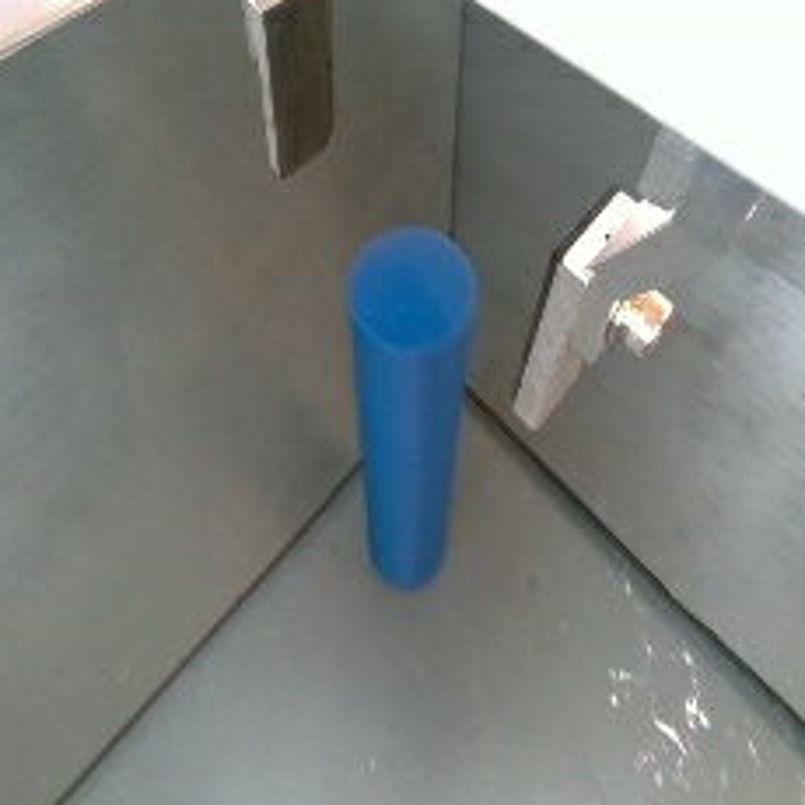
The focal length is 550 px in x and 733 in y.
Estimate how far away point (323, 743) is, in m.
0.250
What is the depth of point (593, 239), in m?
0.103
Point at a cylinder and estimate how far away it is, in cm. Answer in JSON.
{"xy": [411, 292], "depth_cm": 17.1}
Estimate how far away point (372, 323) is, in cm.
16.6
